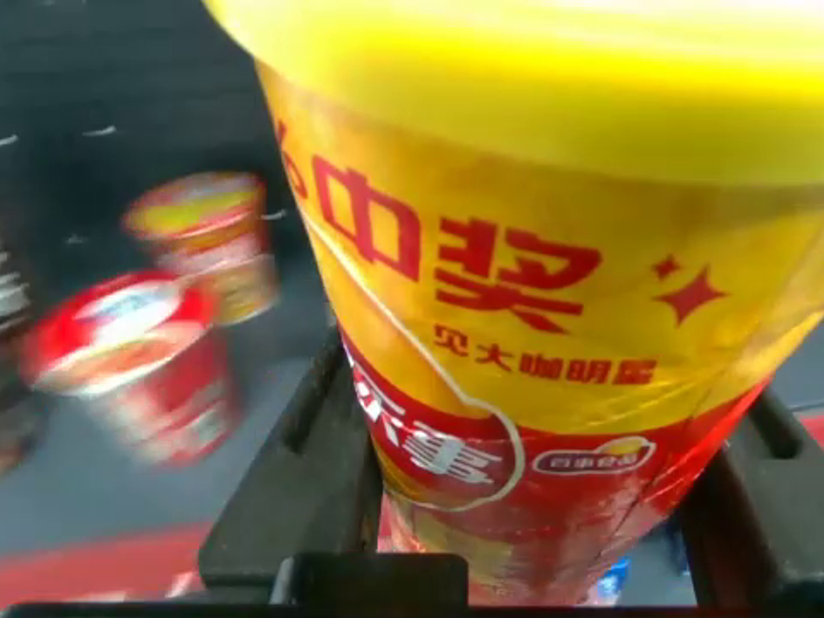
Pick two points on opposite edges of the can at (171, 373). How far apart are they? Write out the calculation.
Actual size ≈ 12.4 cm
Endpoints: (66, 303), (236, 416)
Size in the image = √((236 − 66)² + (416 − 303)²) = 204 px
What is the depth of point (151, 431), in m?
0.342
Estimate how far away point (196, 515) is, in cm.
35.9
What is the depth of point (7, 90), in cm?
42.3
